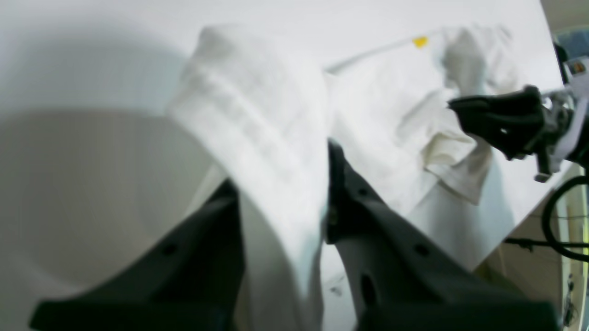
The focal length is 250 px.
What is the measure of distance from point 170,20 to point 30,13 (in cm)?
7.0

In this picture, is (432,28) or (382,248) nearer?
(382,248)

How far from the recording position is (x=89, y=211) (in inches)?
5.30

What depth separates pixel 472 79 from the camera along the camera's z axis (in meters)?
0.319

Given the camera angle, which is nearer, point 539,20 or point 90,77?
point 90,77

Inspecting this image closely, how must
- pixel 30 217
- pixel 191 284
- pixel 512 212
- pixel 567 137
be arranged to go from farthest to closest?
pixel 512 212 > pixel 567 137 > pixel 30 217 > pixel 191 284

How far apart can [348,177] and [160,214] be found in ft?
0.387

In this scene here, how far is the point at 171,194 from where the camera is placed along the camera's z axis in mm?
155

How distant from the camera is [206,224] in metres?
0.073

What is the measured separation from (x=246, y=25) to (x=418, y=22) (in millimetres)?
216

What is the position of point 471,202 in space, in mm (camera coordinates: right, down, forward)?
(225, 44, 325)

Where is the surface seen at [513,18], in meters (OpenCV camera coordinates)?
(0.372, -0.262, 0.428)

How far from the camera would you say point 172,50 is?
16.5 cm

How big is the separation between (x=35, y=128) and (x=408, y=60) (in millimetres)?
312

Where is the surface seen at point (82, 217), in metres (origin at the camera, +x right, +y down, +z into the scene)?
(-0.117, 0.027, 0.133)

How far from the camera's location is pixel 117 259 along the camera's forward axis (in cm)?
13.8

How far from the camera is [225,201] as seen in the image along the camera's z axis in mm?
84

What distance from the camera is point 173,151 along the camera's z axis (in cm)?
15.9

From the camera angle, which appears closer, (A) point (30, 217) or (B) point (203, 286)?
(B) point (203, 286)

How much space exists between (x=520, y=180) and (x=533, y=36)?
0.957ft

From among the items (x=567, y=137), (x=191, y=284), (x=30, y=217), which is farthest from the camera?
(x=567, y=137)

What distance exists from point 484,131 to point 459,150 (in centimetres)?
4.8

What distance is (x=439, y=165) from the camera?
0.282m
